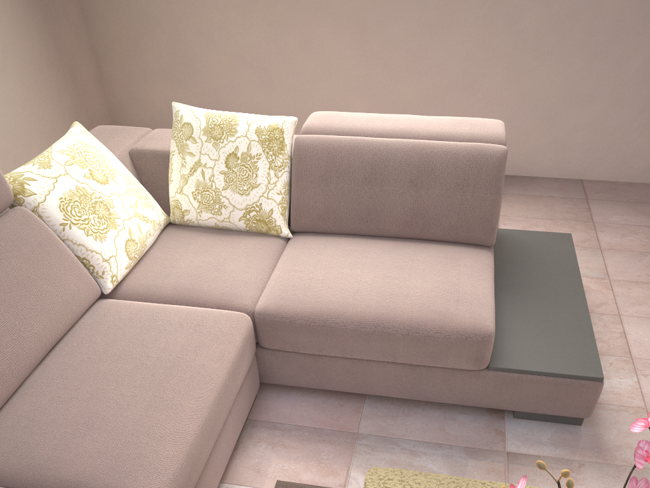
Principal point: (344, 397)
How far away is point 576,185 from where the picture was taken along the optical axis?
3448 millimetres

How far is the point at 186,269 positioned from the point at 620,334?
1.74 metres

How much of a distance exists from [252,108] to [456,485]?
2872 mm

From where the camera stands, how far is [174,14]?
3.30 metres

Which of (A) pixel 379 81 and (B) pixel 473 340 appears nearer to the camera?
(B) pixel 473 340

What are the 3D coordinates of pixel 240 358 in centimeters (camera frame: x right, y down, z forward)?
(-32, -12, 179)

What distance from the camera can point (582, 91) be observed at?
3192mm

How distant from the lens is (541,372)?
6.11 ft

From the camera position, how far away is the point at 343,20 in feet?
10.4

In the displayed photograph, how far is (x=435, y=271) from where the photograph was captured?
2.00m

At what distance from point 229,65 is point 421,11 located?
1.15m

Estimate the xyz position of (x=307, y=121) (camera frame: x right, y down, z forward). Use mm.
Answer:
(-145, -1086, 2260)

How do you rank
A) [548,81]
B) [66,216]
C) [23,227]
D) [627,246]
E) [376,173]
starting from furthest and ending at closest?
[548,81]
[627,246]
[376,173]
[66,216]
[23,227]

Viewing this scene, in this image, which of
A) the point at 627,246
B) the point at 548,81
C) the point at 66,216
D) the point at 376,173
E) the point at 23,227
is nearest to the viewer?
the point at 23,227

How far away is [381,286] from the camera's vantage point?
1.94 metres

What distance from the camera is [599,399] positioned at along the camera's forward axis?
2.10 meters

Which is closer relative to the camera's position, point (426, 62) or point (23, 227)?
point (23, 227)

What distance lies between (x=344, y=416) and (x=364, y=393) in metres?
0.11

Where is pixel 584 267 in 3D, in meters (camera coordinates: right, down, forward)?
(1.16, -0.63, 2.77)

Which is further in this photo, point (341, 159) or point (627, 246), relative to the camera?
point (627, 246)

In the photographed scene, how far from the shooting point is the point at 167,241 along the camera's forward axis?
7.16 feet

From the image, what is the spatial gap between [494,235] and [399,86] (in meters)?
1.73

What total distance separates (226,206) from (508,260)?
1149mm
